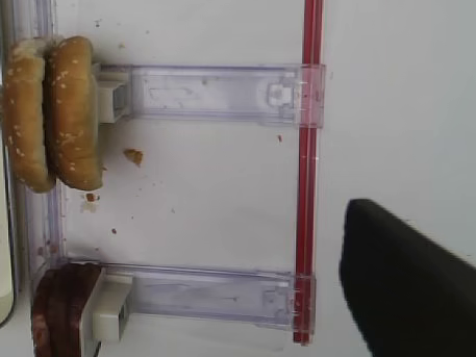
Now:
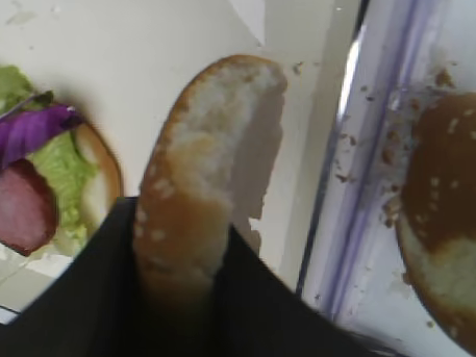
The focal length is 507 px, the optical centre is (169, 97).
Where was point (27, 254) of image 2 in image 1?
out of view
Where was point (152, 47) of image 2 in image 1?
out of view
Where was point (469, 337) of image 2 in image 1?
[58, 168]
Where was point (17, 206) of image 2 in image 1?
out of view
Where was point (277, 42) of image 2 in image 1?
out of view
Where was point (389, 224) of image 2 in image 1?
hidden
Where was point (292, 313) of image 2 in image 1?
on the gripper
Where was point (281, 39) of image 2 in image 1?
out of view
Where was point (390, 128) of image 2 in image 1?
hidden
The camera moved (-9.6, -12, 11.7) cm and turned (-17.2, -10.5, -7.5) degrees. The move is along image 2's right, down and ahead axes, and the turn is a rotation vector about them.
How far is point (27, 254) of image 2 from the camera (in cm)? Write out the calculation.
Same point in image 1: out of view, so can't triangulate
Depth ≈ 25.7 cm
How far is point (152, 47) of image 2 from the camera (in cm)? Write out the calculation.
Same point in image 1: out of view, so can't triangulate
Depth ≈ 21.9 cm
